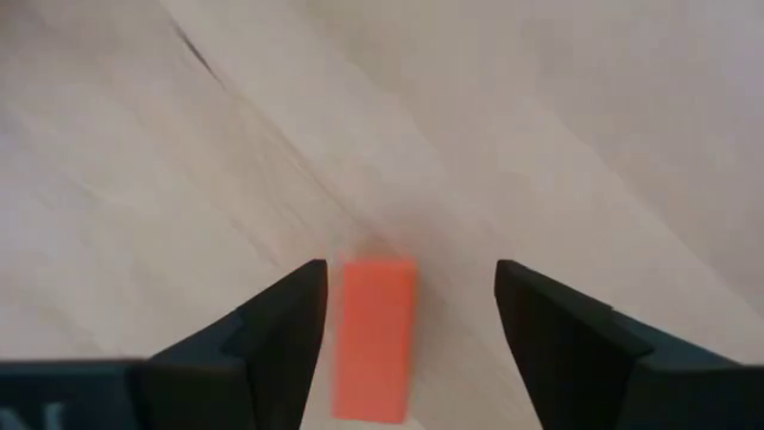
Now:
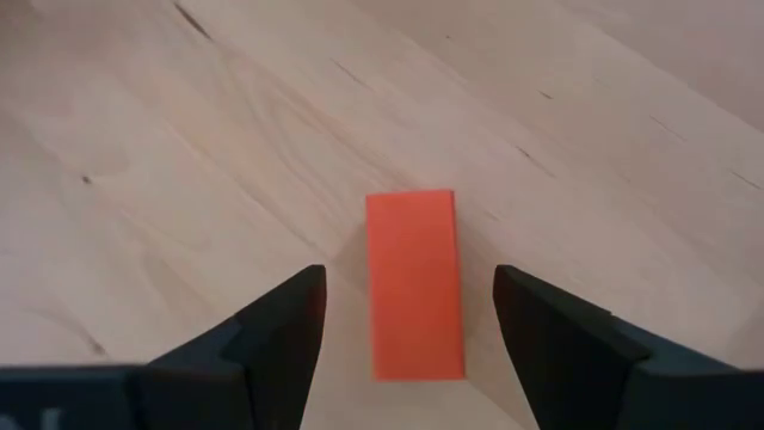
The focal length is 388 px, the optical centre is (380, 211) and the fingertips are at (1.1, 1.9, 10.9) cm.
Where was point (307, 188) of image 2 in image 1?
[287, 229]
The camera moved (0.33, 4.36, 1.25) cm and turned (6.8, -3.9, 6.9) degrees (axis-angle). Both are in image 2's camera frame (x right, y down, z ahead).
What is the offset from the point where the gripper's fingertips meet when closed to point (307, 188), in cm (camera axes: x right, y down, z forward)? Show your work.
In image 1: (287, 229)
Lens distortion: small
Corrected for the turn = (287, 229) rotated by (-6.8, 3.9, -6.9) degrees = (319, 284)
Shift in y = 284 - 188 = 96 px
Pixels from centre = 284 - 211 = 73 px
Depth = (focal length · move down - pixels from centre · move ahead) / shift = (388 · 4.36 - 73 · 1.25) / 96 = (1691.68 - 91.25) / 96 = 1600.43 / 96 = 16.7 cm
Right of the camera = (x - centre x) · depth / focal length = (307 - 380) · 16.7 / 388 = -3.1 cm
Down from the camera = (y - centre y) · depth / focal length = (188 - 211) · 16.7 / 388 = -1.0 cm
Offset = (right, down, depth) - fingertips = (-3.1, -1.0, 16.7) - (1.1, 1.9, 10.9) = (-4.2, -2.9, 5.8) cm
Between the fingers? no
